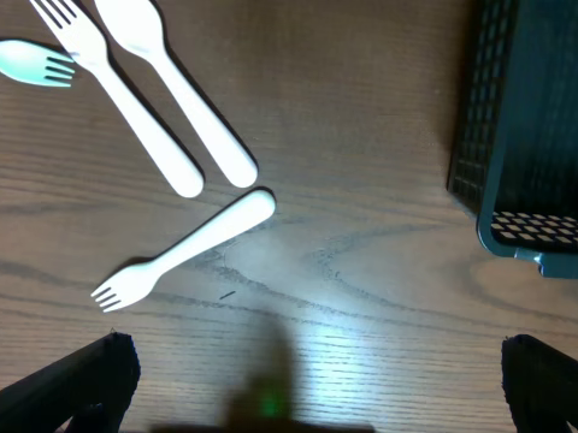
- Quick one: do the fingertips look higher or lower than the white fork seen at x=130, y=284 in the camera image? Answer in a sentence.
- The fingertips are lower in the camera image.
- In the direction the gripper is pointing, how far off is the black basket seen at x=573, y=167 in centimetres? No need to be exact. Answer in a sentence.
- The black basket seen at x=573, y=167 is 21 centimetres ahead.
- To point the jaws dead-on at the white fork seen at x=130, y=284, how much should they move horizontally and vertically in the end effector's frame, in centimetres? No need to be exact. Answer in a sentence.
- Shift 14 centimetres left and 10 centimetres down.
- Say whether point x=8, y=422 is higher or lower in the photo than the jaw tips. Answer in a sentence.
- Point x=8, y=422 is lower in the photo.
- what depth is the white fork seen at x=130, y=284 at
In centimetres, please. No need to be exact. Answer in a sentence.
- I'd estimate 30 centimetres.
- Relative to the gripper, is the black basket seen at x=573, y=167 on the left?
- no
